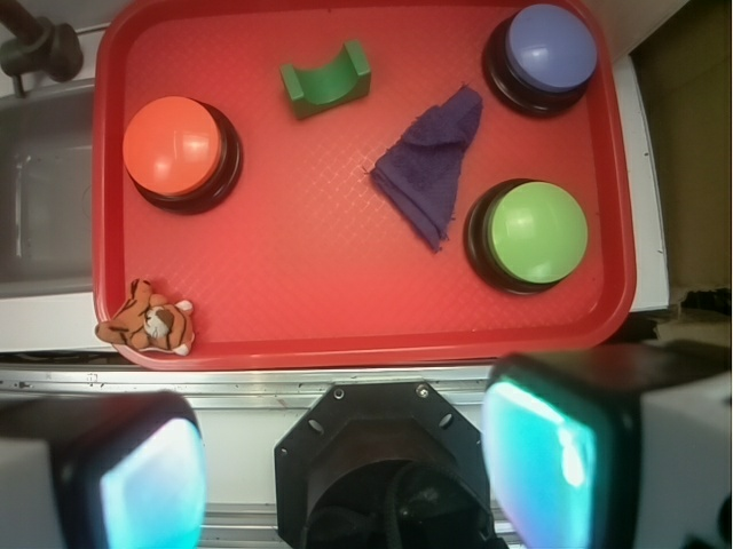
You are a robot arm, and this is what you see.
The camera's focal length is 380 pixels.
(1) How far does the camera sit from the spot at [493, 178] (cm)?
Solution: 30 cm
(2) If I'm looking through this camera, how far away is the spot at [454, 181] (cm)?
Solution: 29 cm
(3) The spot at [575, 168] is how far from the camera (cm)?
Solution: 30 cm
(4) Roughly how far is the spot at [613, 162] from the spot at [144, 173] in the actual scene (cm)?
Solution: 36 cm
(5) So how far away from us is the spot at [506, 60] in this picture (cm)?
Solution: 28 cm
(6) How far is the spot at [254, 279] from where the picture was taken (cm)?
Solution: 29 cm
